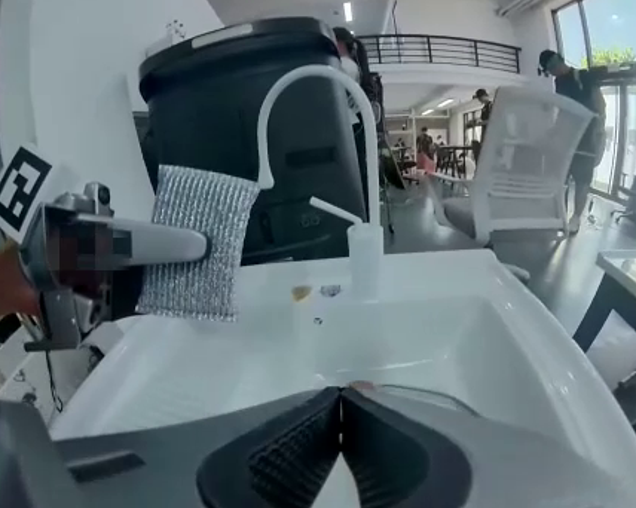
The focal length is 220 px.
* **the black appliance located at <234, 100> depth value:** 45.0 cm
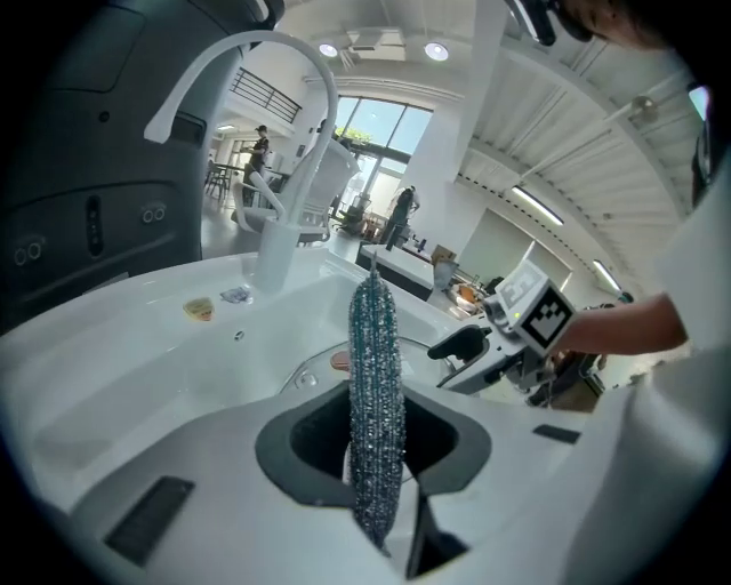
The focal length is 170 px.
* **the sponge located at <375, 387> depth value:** 7.4 cm
